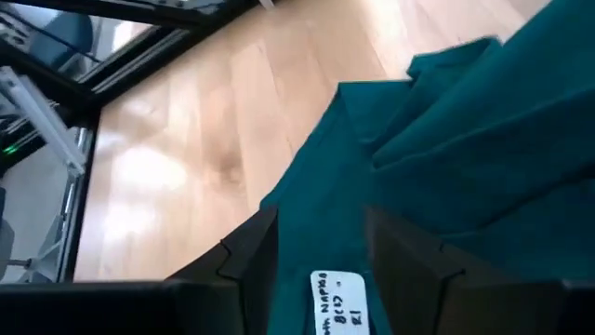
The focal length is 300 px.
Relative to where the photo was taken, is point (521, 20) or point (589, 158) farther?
point (521, 20)

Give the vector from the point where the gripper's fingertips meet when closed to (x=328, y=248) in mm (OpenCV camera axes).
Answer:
(12, 37, 94)

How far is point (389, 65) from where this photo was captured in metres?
0.238

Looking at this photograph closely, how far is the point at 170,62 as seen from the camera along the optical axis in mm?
398

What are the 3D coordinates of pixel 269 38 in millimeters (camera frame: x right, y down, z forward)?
(-28, -136, 321)

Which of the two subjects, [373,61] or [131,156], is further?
[131,156]

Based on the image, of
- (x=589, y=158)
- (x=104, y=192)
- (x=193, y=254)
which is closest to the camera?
(x=589, y=158)

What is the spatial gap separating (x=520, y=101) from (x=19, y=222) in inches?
22.89

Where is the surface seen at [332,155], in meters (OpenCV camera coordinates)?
(0.028, -0.008, 0.228)

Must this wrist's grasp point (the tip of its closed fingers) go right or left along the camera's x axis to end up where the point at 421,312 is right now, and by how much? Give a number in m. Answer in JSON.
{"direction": "right", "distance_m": 0.018}

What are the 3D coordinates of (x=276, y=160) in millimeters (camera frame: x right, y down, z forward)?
(-16, -5, 253)

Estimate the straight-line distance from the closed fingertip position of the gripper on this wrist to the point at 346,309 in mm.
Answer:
101

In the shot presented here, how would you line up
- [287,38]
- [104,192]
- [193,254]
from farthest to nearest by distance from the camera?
[104,192] > [287,38] > [193,254]

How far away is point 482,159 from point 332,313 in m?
0.128

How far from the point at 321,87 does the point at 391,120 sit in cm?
7.5

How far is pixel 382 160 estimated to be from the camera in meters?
0.205

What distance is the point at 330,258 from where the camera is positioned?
20.0cm

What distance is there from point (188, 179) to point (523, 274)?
10.51 inches

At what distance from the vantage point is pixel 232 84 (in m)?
0.320

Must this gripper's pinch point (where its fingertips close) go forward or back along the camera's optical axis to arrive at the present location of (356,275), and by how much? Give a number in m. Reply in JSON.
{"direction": "forward", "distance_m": 0.077}

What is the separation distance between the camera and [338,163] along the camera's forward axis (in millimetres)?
223

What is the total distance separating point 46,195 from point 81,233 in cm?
12.0

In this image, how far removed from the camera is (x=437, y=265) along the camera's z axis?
65mm

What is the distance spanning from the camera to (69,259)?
33.5 cm

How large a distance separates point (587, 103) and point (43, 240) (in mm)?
529

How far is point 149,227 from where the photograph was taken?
0.295 m

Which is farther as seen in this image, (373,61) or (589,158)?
(373,61)
